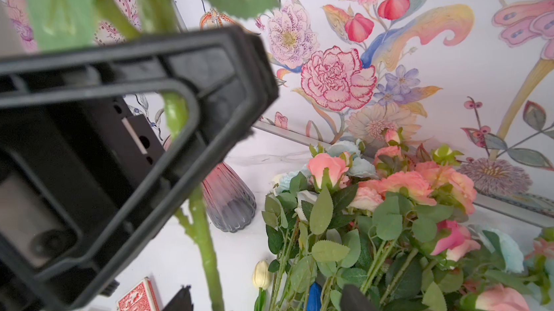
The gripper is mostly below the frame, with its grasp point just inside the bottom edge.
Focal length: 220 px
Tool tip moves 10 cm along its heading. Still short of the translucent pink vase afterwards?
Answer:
yes
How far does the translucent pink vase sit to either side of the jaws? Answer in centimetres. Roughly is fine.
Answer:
left: 7
